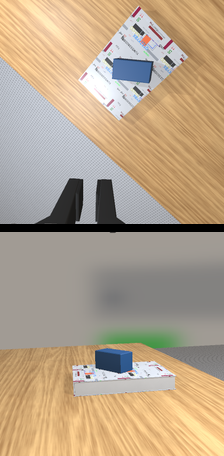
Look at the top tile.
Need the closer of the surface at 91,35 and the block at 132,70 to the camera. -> the block at 132,70
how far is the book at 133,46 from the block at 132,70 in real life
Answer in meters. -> 0.059 meters
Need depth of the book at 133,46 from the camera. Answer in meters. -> 0.361 meters
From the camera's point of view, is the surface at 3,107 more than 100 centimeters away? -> yes
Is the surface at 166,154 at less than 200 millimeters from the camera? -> no
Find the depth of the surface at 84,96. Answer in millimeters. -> 458 millimeters
